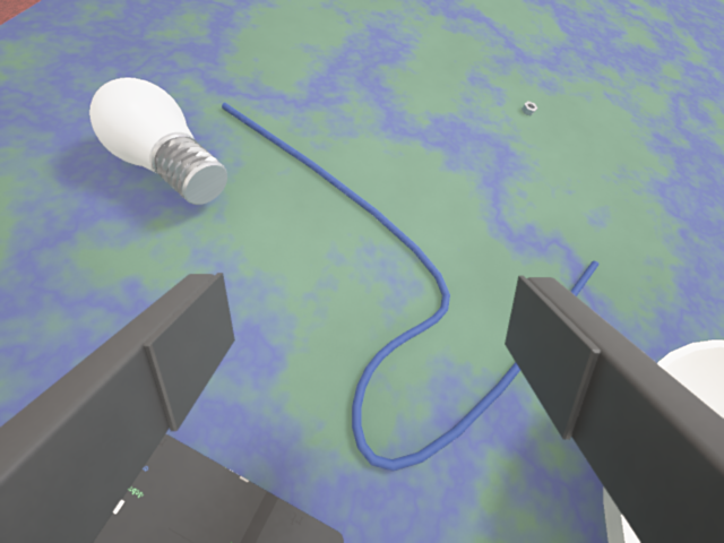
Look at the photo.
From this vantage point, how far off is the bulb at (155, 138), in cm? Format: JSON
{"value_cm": 16.0}
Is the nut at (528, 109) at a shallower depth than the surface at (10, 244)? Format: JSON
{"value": false}
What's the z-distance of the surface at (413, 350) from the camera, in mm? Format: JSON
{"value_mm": 171}
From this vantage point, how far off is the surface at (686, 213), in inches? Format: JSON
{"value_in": 10.0}
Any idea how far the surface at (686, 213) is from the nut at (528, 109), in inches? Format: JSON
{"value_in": 5.6}
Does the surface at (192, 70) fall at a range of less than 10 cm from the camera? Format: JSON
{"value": false}
